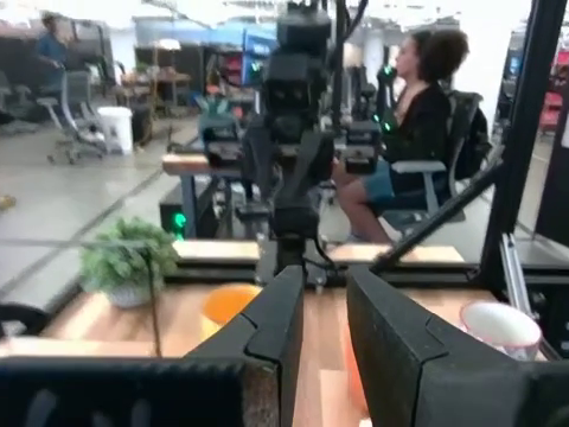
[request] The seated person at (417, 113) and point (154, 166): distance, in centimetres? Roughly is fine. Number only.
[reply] 376
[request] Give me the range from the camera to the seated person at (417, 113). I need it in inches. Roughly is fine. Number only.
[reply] 68
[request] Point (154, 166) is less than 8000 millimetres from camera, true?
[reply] yes
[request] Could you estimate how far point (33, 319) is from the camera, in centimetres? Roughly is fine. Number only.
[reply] 56
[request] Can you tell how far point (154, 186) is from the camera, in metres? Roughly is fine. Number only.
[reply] 3.99
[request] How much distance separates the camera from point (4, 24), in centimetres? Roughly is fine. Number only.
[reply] 462
